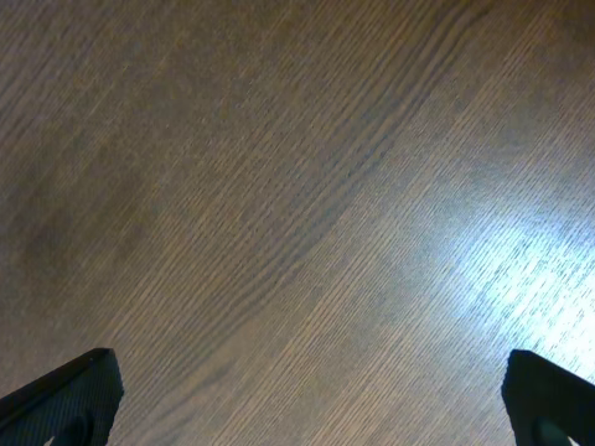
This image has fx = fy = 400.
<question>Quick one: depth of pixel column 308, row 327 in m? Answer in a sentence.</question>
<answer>From the viewpoint of this photo, pixel column 308, row 327 is 0.243 m away.</answer>
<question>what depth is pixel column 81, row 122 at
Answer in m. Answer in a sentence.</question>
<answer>Measured from the camera, pixel column 81, row 122 is 0.229 m away.</answer>
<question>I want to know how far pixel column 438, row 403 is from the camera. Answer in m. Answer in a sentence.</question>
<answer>The photo places pixel column 438, row 403 at a depth of 0.251 m.</answer>
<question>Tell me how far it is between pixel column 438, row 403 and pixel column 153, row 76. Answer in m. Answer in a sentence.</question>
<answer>Pixel column 438, row 403 and pixel column 153, row 76 sit about 0.262 m from each other.</answer>
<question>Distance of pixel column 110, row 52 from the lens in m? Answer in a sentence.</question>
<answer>The camera sees pixel column 110, row 52 at a depth of 0.227 m.</answer>
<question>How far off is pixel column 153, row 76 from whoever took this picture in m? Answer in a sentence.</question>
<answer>The camera's distance to pixel column 153, row 76 comes out to 0.230 m.</answer>
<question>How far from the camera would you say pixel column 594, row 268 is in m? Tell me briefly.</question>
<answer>Pixel column 594, row 268 sits 0.253 m from the camera.</answer>
